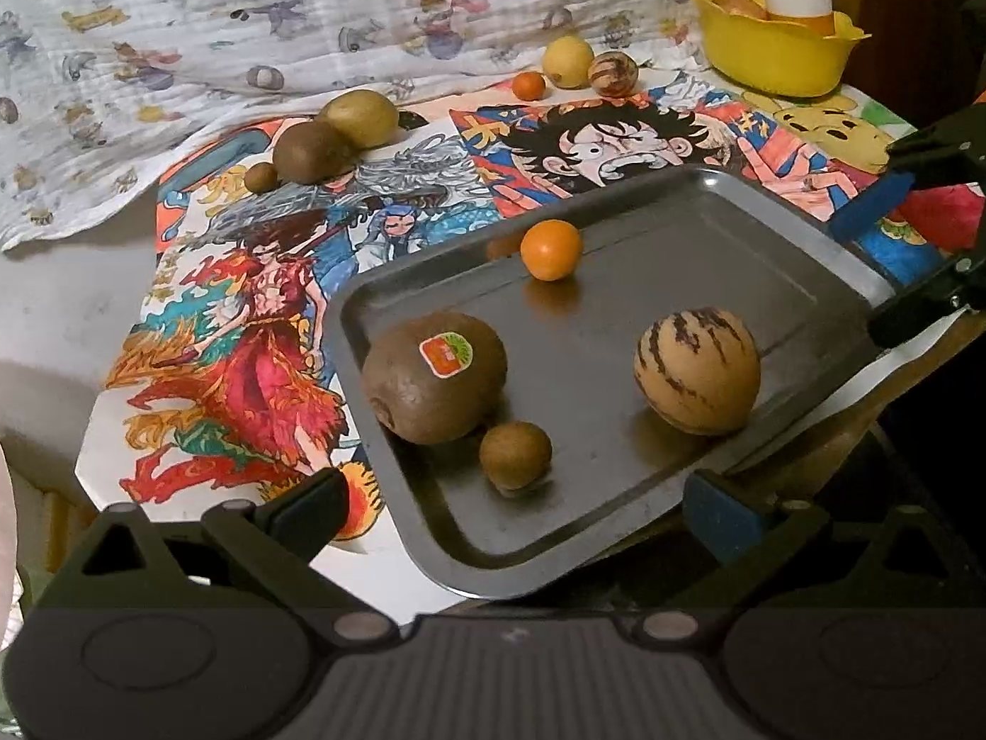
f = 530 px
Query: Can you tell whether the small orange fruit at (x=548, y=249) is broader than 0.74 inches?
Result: yes
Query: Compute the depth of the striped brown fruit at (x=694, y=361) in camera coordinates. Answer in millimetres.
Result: 196 millimetres
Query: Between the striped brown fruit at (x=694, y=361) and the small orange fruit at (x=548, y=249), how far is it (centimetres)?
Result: 11.7 centimetres
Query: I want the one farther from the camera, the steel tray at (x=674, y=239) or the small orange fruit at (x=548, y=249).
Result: the steel tray
